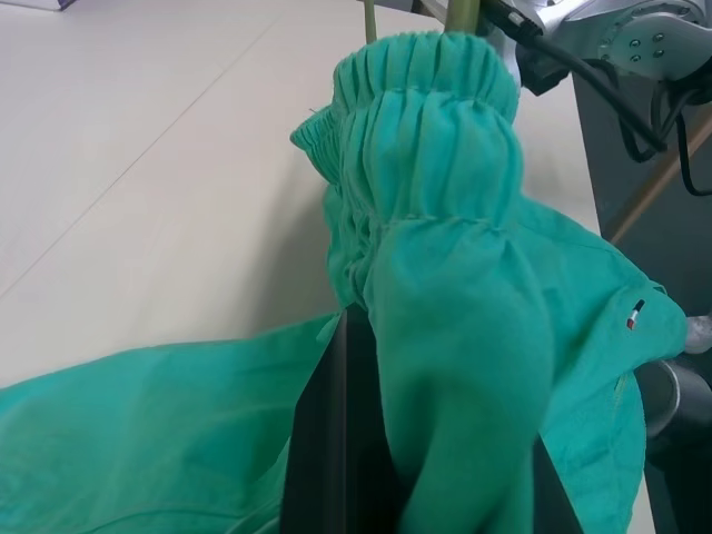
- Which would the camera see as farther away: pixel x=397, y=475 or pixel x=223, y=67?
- pixel x=223, y=67
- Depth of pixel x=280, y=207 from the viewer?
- 0.327m
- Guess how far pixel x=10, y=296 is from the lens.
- 0.256m
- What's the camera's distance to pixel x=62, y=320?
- 0.251m
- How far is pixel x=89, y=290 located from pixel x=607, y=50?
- 0.351m
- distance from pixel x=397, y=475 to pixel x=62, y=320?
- 0.255m
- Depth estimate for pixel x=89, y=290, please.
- 0.265m
